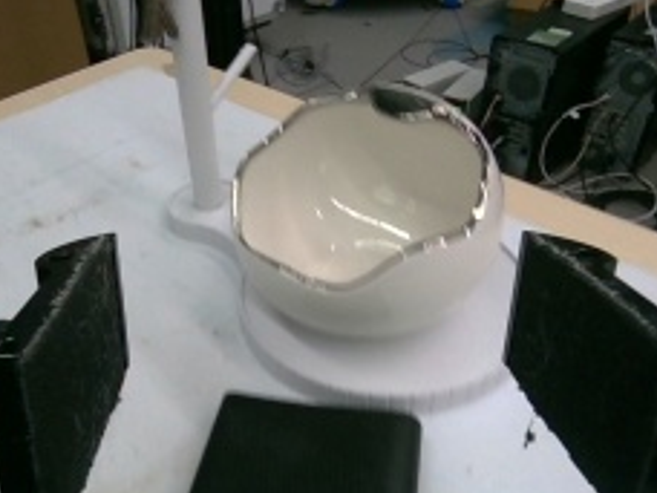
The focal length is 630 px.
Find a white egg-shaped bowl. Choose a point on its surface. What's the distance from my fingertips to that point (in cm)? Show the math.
Where the fingertips would meet: at (317, 347), depth: about 11.2 cm
White egg-shaped bowl: at (367, 185), depth: about 36.0 cm
Forward = object depth - fingertip depth = 36.0 - 11.2 = 24.8 cm
Right of the fingertips: about 4.8 cm
Down from the fingertips: about -7.8 cm
Distance = sqrt(forward^2 + right^2 + down^2) = sqrt(24.8^2 + 4.8^2 + (-7.8)^2) = 26.4 cm
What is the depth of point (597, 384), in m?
0.084
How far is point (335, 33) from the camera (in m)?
2.496
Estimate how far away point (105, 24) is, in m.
1.971
